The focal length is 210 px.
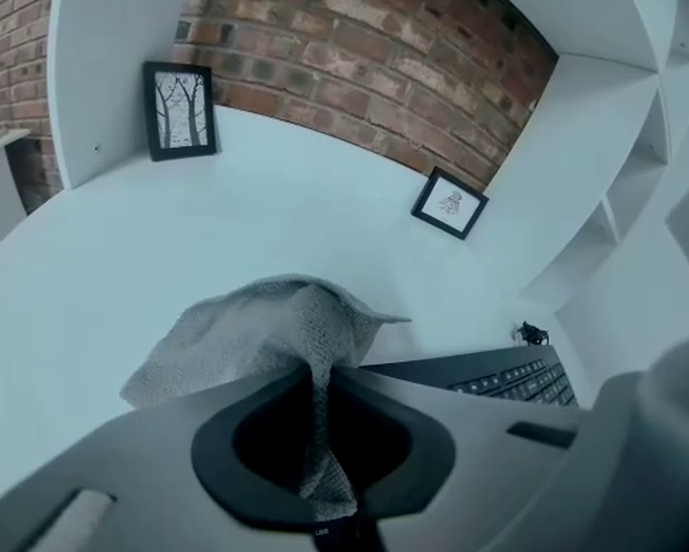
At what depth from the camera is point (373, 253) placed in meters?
0.275

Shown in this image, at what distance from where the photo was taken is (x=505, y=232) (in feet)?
1.312

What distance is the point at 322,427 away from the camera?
0.094m

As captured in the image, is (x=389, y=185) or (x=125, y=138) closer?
(x=125, y=138)

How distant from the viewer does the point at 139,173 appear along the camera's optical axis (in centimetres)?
18.9

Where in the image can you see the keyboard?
(509,376)

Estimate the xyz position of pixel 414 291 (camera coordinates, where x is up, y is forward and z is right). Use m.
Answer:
(-0.019, 0.256, 0.084)

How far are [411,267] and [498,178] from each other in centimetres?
35.5

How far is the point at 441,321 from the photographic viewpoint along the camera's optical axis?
23.8cm

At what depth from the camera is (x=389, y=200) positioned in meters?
0.447

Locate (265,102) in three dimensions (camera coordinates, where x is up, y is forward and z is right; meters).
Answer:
(0.345, 0.332, -0.146)

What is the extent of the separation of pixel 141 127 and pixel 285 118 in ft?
0.893

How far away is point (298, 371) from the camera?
92 mm

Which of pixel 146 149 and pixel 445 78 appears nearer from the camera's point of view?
pixel 146 149

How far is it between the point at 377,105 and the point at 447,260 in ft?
1.103

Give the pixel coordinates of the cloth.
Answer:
(258,337)

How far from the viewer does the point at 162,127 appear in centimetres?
20.5

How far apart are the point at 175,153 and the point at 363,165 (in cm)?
33.5

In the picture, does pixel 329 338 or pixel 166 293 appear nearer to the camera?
pixel 329 338
